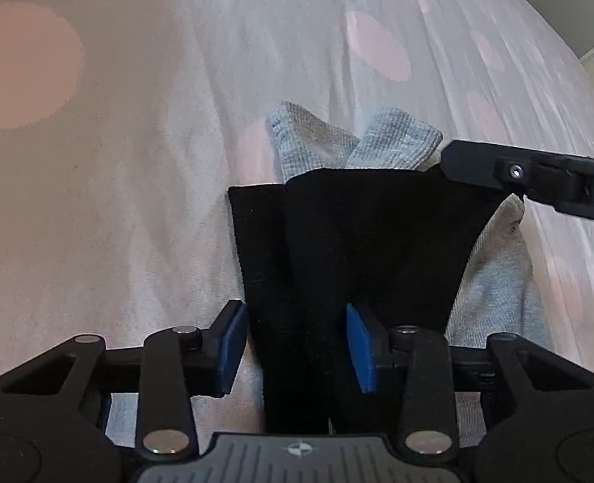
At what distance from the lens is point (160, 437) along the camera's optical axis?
0.06 meters

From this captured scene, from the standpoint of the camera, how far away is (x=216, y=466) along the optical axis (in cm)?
5.7

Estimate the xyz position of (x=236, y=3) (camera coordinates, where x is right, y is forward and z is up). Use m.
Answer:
(-0.038, 0.243, 0.146)

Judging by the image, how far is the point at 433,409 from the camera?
2.80 inches

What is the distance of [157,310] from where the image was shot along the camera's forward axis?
0.15 metres

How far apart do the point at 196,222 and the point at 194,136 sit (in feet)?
0.14

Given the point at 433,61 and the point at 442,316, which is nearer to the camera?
the point at 442,316

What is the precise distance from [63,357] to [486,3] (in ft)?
2.68

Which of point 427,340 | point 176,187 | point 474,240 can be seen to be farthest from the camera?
point 474,240

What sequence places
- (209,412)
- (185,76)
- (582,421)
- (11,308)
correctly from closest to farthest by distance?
(582,421) → (11,308) → (209,412) → (185,76)

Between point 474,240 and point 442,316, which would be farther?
point 474,240

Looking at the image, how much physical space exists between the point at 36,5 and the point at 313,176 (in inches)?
6.23

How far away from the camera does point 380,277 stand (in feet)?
0.65

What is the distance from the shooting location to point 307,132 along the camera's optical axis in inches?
8.41

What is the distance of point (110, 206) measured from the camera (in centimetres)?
15.4

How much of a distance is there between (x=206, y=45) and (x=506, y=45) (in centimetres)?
56.3

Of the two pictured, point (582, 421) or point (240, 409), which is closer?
point (582, 421)

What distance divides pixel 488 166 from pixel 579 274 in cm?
30.5

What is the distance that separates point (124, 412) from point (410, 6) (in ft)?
1.44

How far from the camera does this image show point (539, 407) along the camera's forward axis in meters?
0.07

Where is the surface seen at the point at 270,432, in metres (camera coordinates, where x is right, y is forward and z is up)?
(-0.009, 0.147, -0.068)

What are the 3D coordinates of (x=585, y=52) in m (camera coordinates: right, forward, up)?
(1.621, 1.925, 1.016)

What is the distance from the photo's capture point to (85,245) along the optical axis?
143mm
